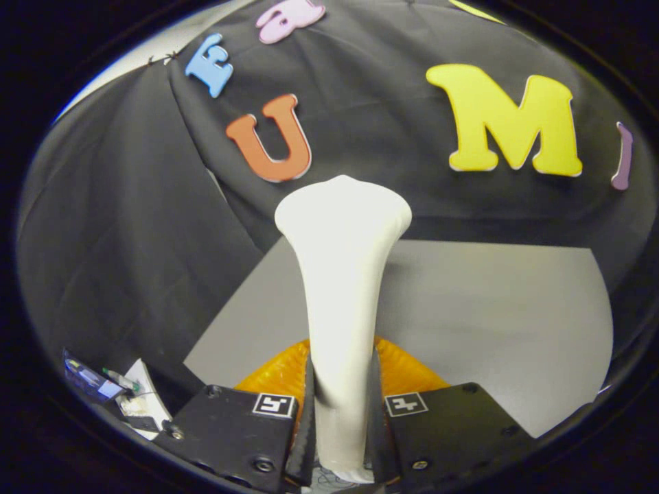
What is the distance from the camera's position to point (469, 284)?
237 millimetres

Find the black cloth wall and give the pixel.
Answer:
(127,226)

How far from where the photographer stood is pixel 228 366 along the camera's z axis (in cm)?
22.5

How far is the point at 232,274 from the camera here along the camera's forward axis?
2.946ft

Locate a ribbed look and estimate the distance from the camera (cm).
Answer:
(274,374), 8.8 cm

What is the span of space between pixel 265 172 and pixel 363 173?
1.101 ft

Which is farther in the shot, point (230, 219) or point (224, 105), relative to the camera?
point (230, 219)

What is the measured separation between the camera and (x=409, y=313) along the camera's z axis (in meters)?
0.234

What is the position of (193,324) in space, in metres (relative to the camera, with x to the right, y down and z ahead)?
(-0.587, 0.370, 0.756)

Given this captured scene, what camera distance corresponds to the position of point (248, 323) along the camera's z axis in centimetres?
28.5

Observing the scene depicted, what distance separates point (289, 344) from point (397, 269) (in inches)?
7.26

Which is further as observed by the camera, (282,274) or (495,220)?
(495,220)

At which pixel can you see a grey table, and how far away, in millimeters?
(484, 315), 192 millimeters

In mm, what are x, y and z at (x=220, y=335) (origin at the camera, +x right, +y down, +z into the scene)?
(-166, 149, 277)

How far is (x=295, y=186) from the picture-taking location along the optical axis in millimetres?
680

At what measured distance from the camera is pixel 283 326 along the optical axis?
0.868 ft

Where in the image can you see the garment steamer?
[342, 274]

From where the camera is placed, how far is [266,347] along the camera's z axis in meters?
0.241

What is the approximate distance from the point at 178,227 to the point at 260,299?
2.026 ft

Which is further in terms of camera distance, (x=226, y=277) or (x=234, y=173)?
(x=226, y=277)

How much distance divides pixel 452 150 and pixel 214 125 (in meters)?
0.775
